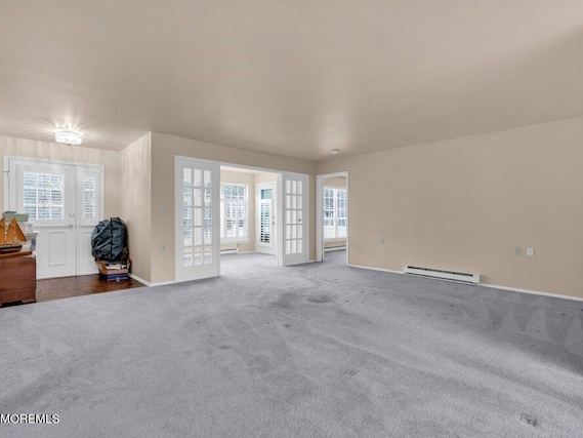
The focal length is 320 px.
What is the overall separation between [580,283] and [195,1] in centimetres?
550

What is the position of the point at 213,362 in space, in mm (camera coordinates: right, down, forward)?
(-598, 1098, 2409)

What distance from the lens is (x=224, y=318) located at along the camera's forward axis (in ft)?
11.3

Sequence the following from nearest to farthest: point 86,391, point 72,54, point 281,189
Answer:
point 86,391, point 72,54, point 281,189

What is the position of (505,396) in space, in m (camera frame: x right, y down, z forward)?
(1.35, 1.12, 2.03)

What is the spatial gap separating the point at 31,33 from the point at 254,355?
2.94 metres

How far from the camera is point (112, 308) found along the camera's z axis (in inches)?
150

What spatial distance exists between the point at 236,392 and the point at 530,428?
65.5 inches

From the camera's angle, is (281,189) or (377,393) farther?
(281,189)

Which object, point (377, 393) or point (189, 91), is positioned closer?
point (377, 393)

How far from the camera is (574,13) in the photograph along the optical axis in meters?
2.14

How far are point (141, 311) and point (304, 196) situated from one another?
185 inches

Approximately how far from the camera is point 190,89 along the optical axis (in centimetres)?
331

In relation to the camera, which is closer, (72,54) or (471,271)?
(72,54)

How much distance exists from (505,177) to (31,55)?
5.96 metres

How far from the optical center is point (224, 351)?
2.61 meters

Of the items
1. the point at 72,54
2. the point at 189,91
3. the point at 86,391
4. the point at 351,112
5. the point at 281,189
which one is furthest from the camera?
the point at 281,189

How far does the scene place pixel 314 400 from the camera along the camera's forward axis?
6.35 ft

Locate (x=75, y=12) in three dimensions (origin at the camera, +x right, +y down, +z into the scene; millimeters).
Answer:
(-1419, -1350, 2046)

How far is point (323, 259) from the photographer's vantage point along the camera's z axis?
795 centimetres

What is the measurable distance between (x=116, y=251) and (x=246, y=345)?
4.06 m

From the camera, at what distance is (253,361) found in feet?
7.97

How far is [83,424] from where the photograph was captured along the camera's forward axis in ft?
5.55
